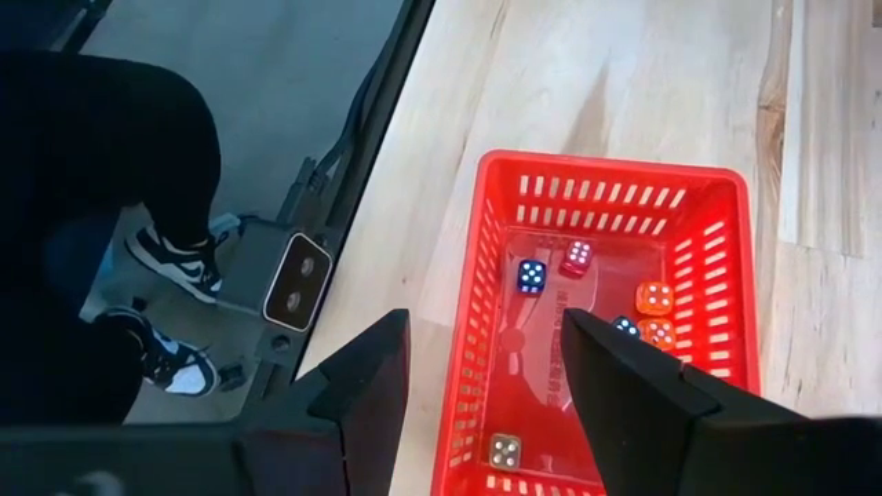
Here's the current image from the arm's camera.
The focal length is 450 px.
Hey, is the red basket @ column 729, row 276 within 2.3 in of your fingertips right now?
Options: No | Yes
No
